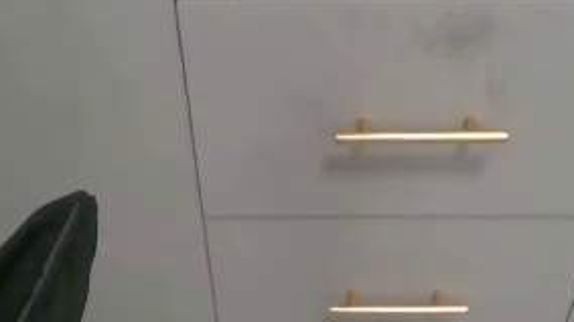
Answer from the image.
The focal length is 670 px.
Query: I'd like the distance from the camera to the point at (169, 39). Measure in cm.
Result: 57.8
Query: Between the point at (250, 270) and the point at (508, 98), which is nearer the lens?
Result: point at (508, 98)
Query: what is distance between the point at (497, 302) and the point at (250, 270)
Measure in cm.
Result: 30.3
